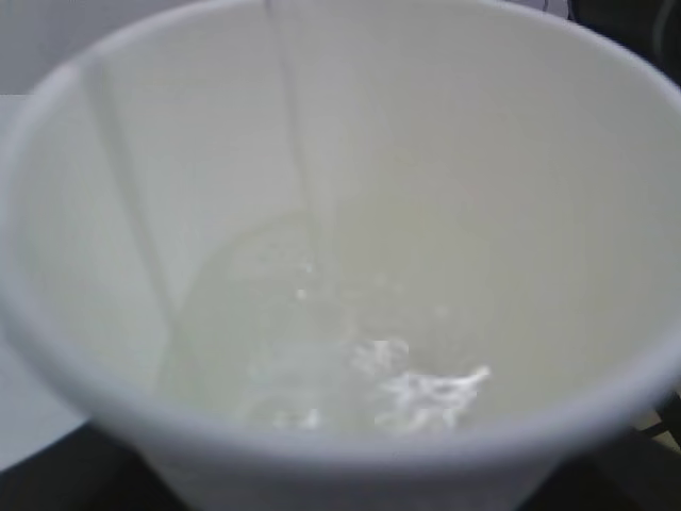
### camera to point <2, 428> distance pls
About 238 millimetres

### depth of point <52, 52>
About 575 millimetres

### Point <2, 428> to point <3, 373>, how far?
About 33 millimetres

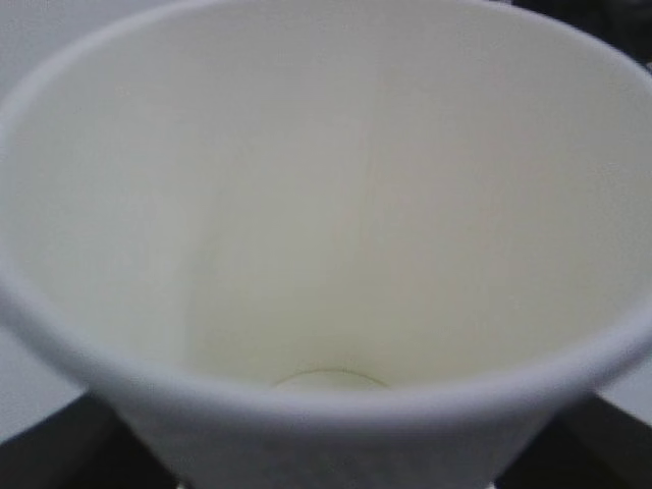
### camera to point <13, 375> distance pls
About 273 millimetres

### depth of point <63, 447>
About 68 millimetres

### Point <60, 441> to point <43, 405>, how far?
About 227 millimetres

